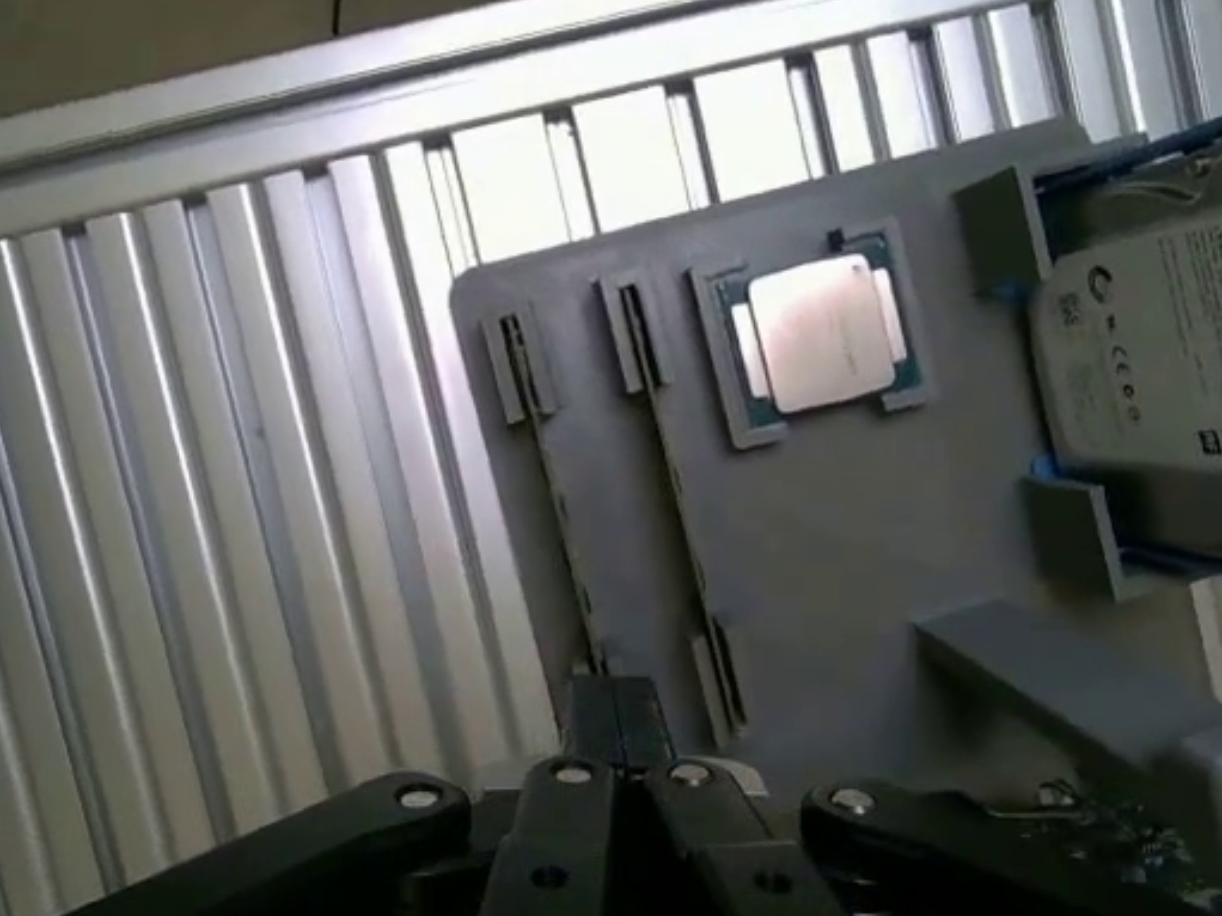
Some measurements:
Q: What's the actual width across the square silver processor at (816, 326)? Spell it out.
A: Five centimetres.
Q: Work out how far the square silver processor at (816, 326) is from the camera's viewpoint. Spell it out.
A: Twenty-eight centimetres.
